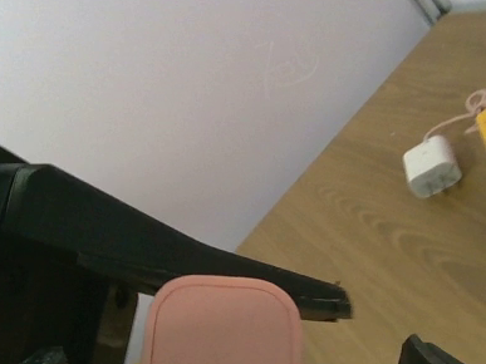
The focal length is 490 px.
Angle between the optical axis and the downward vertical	68 degrees
